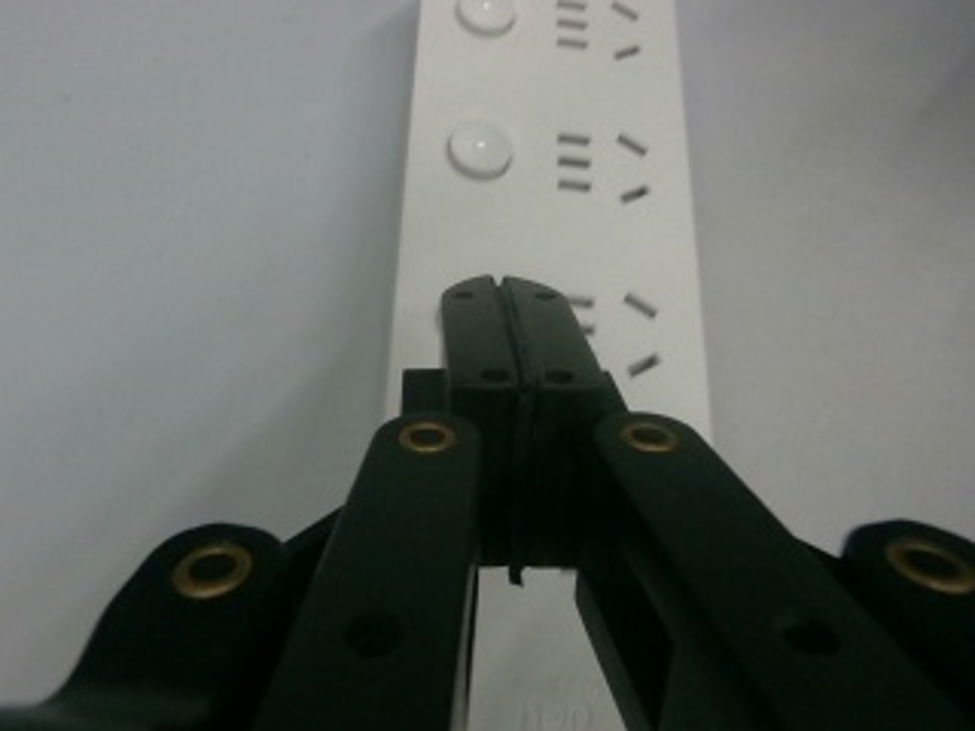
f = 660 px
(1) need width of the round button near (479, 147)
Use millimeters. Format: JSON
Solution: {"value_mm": 14}
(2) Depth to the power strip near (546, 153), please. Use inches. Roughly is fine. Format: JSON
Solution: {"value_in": 6}
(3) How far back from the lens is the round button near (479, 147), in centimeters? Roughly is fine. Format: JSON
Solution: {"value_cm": 15}
